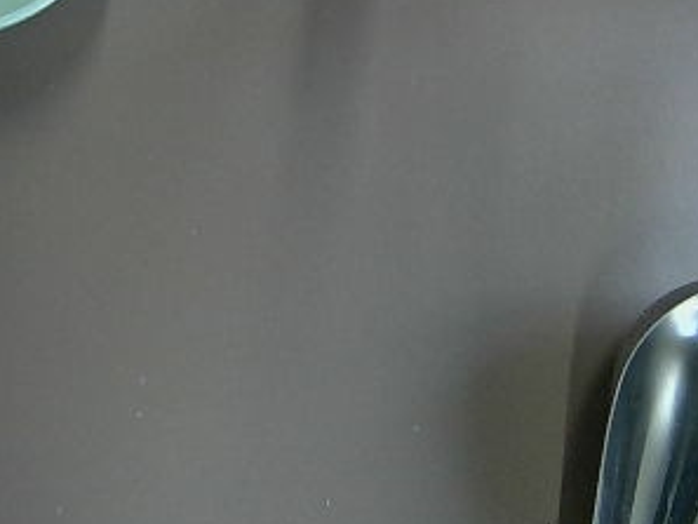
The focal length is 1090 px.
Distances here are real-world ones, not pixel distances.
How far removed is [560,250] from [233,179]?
13.3 cm

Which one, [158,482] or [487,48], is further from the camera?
[487,48]

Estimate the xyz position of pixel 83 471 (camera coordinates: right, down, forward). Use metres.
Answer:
(-0.097, 0.076, 0.401)

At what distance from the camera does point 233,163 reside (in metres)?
0.414

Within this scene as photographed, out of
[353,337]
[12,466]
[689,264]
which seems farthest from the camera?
[689,264]

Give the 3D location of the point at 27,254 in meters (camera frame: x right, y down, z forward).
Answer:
(-0.119, -0.002, 0.397)

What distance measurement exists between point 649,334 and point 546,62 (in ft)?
0.379

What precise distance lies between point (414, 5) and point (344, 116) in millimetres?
54

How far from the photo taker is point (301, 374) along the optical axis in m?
0.418

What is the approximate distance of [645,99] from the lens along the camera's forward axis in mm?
450

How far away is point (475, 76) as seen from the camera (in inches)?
17.13

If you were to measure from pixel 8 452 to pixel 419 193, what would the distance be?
183 millimetres

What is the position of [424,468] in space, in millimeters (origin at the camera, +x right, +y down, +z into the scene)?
(28, 78, 428)

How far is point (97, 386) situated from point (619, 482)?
19.6cm

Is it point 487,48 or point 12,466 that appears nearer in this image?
point 12,466

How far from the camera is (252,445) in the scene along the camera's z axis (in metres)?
0.414

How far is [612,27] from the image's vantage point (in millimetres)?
448

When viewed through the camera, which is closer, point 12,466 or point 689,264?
point 12,466

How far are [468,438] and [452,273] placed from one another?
63 millimetres

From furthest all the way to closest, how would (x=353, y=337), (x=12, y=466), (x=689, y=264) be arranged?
(x=689, y=264), (x=353, y=337), (x=12, y=466)

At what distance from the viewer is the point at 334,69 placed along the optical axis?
1.388 ft

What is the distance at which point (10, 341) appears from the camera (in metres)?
0.396

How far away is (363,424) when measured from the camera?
423 mm
